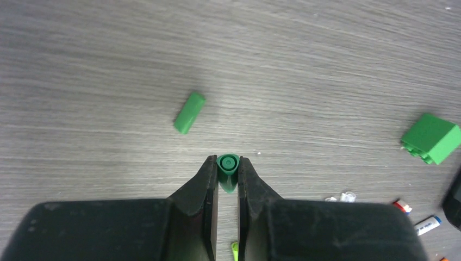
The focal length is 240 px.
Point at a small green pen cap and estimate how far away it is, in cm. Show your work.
Location: (185, 120)
Opposite edges: (178, 130), (200, 94)
Span in pixels = sqrt((200 - 178)^2 + (130 - 94)^2) = 42 px
Real span: about 3.1 cm
Distance = focal length * real span / span in pixels = 240 * 3.1 / 42 = 17.7 cm
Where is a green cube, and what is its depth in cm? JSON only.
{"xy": [431, 140], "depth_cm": 24.2}
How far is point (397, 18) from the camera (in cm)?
19.5
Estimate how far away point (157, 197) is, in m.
0.21
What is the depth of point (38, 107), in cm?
15.0
